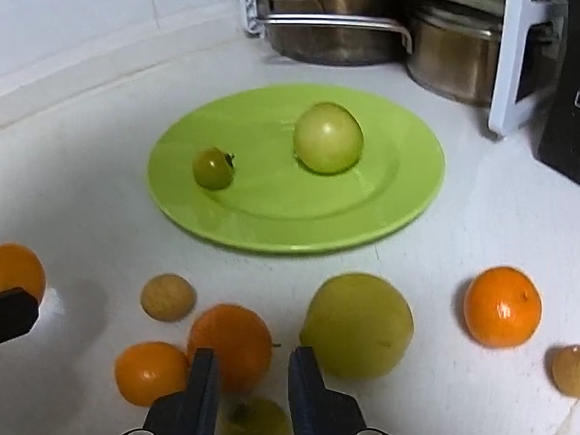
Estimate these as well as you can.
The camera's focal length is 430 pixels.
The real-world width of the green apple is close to 49 mm.
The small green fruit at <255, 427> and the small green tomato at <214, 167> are 181 mm apart.
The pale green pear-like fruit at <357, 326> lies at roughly 168 mm from the camera.
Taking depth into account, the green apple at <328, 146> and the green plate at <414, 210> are 74 mm apart.
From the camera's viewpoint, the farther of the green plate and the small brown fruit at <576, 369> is the green plate.
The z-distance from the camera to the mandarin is 174 mm.
